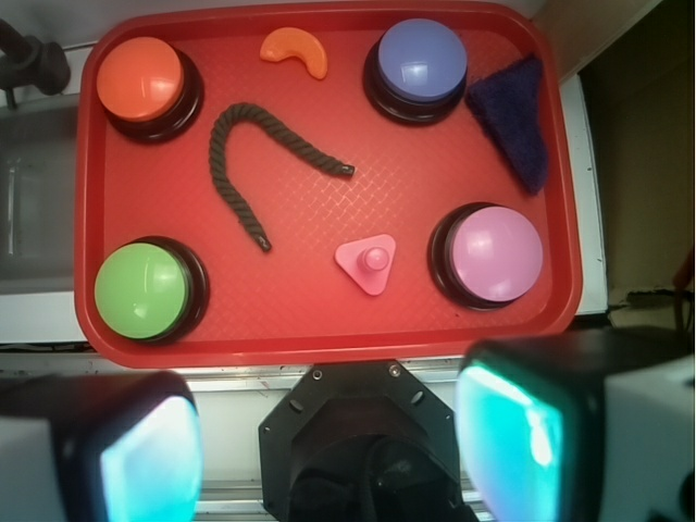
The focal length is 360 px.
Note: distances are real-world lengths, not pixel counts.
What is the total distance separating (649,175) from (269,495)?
1.280 ft

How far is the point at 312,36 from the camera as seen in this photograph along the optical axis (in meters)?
0.29

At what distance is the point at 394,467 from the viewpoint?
0.675 ft

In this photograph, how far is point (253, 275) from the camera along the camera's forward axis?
290mm

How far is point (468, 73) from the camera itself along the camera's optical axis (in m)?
0.31

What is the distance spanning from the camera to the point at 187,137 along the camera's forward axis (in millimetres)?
297

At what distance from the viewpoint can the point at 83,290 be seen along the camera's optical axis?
272 mm

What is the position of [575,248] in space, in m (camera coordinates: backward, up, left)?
(-0.285, 0.015, -0.202)

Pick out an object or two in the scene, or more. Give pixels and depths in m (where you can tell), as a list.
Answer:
- dark green rope [219, 146]
- red tray [327, 344]: 0.281 m
- smooth green button [144, 291]: 0.255 m

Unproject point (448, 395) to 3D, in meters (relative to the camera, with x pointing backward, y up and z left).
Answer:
(-0.282, -0.103, -0.094)

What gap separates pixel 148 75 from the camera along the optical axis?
0.875 feet

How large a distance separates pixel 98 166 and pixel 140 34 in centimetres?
12.4

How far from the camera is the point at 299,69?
30.3 cm

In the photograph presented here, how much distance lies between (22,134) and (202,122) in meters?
0.18

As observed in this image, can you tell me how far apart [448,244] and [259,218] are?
15.1 cm
